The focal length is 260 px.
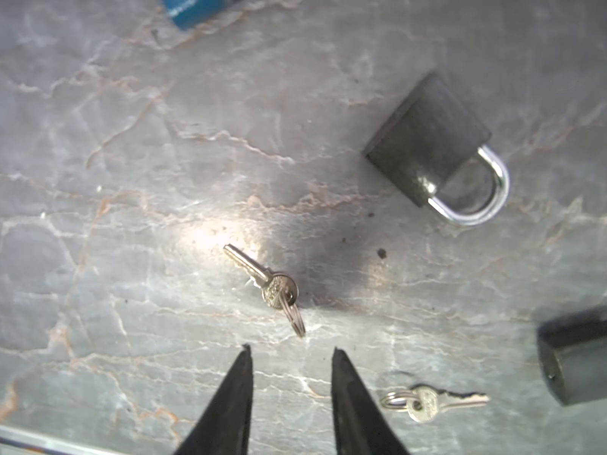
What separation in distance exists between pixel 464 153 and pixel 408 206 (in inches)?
1.04

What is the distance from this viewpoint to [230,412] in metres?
0.076

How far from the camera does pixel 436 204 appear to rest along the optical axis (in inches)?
3.88

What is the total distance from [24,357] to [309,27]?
0.221 metres

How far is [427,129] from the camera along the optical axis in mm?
85

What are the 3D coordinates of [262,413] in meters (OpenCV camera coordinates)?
(-0.023, 0.098, 0.146)

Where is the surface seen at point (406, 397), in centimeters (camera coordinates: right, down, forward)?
(5.2, 8.1, 13.6)

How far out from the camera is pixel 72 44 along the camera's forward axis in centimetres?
9.2

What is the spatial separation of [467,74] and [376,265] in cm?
7.5

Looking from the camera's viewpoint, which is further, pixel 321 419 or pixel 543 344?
pixel 321 419

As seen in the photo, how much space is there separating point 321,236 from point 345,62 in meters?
0.063

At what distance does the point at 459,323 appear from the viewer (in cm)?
12.1

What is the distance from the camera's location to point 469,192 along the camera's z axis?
0.103 meters

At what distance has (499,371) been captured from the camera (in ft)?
0.422

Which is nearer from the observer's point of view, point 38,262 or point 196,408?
point 38,262

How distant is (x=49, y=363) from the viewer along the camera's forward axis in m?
0.144

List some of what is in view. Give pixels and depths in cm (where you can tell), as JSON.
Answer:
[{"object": "split ring", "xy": [293, 317]}, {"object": "dark grey padlock", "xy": [432, 145], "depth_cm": 8.6}]

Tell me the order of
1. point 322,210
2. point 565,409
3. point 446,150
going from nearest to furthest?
point 446,150, point 322,210, point 565,409
